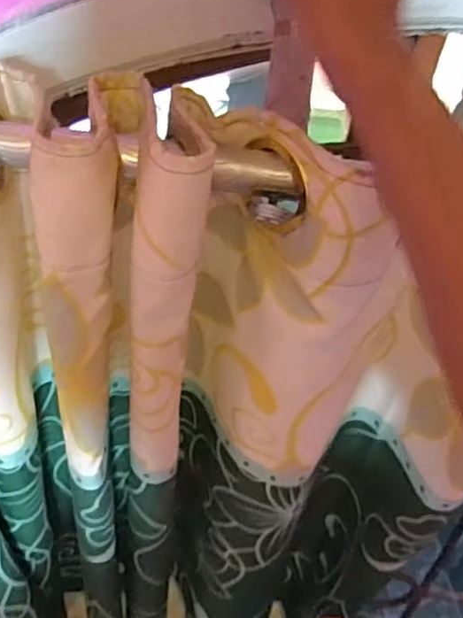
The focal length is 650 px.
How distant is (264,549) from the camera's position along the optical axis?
1.804ft

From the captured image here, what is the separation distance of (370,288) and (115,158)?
0.15 m

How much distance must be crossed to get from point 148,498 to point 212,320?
0.15 meters

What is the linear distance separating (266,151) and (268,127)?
0.043 ft

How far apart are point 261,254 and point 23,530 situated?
304 millimetres

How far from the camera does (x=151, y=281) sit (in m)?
0.33

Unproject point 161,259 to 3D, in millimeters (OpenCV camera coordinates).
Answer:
(-36, -25, 323)

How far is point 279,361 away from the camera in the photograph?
40.0 cm

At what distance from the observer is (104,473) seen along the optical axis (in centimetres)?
45.4

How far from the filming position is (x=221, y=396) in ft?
1.54

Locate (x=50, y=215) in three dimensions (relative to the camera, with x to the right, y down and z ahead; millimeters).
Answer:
(-87, -45, 301)

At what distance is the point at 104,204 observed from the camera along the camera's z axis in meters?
0.30

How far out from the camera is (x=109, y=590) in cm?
58.0

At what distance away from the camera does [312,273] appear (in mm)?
344

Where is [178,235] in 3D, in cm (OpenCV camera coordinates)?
(-2.7, -3.6, 31.5)

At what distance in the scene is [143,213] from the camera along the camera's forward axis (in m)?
0.30

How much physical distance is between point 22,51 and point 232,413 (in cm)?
28.9

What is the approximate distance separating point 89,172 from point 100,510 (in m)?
0.28
